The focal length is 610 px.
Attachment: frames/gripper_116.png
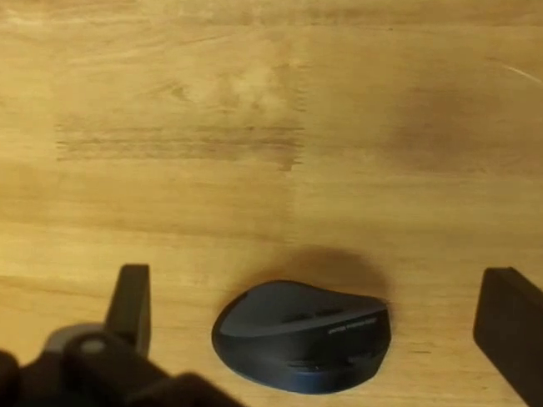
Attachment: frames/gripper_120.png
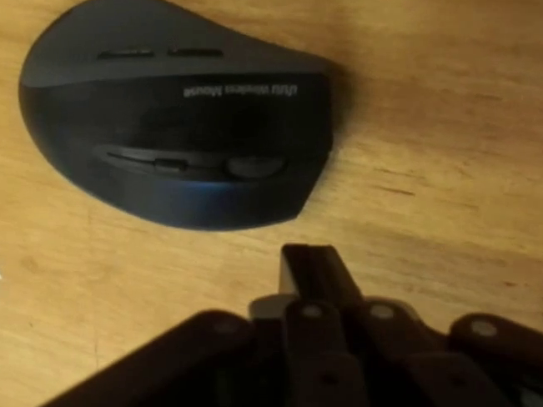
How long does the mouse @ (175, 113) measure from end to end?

96 millimeters

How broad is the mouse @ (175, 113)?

61 millimeters

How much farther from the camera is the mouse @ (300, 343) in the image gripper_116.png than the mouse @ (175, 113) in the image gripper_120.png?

176 millimeters

